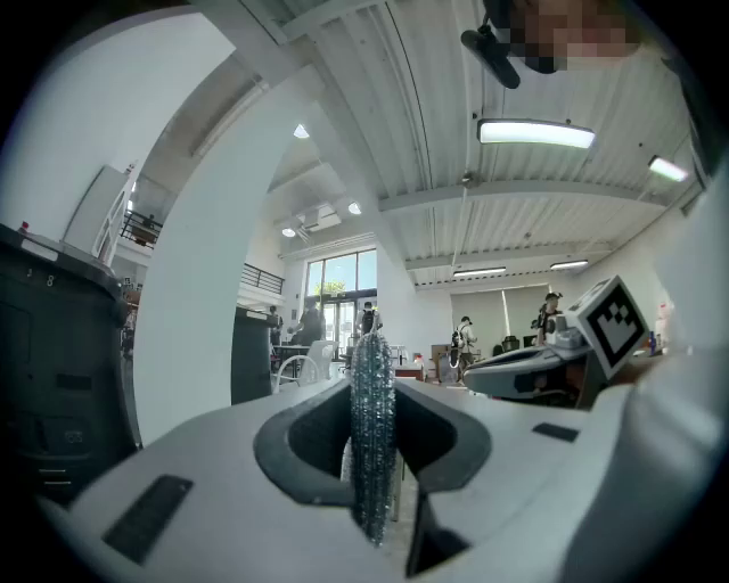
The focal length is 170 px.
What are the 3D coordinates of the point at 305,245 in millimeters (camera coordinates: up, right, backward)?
(1947, -2638, -7065)

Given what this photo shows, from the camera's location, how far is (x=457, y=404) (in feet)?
0.198

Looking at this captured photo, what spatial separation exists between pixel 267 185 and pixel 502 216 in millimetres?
3085

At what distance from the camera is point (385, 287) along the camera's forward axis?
5.707m

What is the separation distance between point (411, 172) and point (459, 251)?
2206mm

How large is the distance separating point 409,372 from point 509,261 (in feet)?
10.720

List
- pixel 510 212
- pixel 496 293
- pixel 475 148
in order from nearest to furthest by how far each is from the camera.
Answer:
1. pixel 475 148
2. pixel 510 212
3. pixel 496 293

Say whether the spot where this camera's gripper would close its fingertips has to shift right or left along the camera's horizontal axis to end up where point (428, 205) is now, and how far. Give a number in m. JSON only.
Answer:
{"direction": "right", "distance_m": 0.759}

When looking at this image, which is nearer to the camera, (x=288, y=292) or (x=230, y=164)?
(x=230, y=164)

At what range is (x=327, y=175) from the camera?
4.288 meters

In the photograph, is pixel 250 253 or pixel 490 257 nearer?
pixel 490 257

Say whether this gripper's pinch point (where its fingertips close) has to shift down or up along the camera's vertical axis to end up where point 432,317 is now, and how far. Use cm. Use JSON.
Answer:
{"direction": "down", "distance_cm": 79.3}

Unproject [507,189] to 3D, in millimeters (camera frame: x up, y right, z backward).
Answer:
(1166, 1638, -1457)

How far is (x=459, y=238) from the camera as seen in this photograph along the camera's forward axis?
2707 mm

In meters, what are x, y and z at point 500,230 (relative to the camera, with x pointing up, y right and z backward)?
(1.053, 2.384, -2.460)

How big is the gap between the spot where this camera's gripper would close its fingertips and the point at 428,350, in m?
5.286

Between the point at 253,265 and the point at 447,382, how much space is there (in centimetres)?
768.1

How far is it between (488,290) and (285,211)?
773.5 cm

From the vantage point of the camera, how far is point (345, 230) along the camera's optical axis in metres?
6.125

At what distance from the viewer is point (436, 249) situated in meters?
3.359

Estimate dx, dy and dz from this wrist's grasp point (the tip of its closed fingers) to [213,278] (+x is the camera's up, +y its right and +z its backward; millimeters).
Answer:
(78, -341, -187)

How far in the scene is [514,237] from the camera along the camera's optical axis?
2.562m

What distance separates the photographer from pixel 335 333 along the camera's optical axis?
620.4 cm

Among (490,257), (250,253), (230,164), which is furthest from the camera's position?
(250,253)

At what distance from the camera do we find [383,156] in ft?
4.855

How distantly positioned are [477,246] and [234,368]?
3.973 meters

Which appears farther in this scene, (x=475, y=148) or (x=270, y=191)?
(x=270, y=191)
